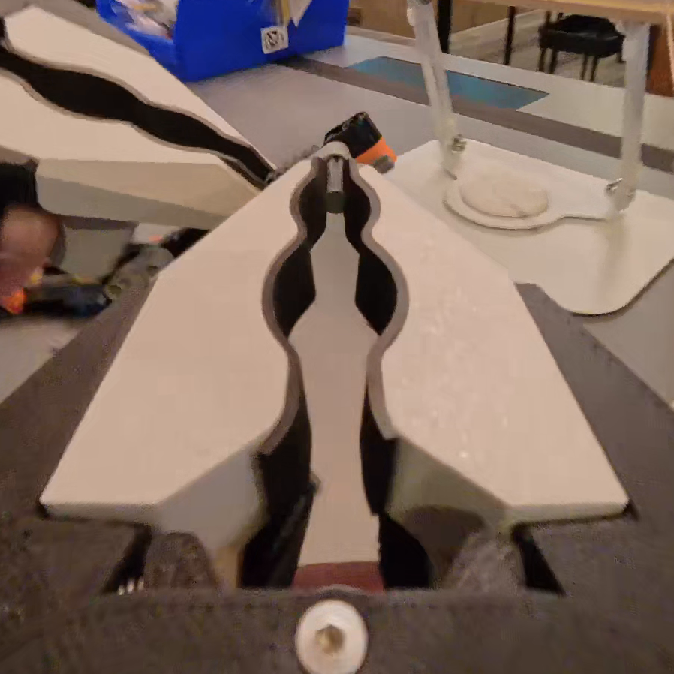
- depth at the spot at 383,218: 0.11m
- distance between the spot at 49,518 and the spot at 383,218: 0.07m
- the spot at 49,518 camera depth: 0.07m
- more remote of the spot at 314,166 and the spot at 538,511: The spot at 314,166
- closest between the spot at 571,71 and the spot at 510,329: The spot at 510,329
- measured depth of the spot at 231,490: 0.07m
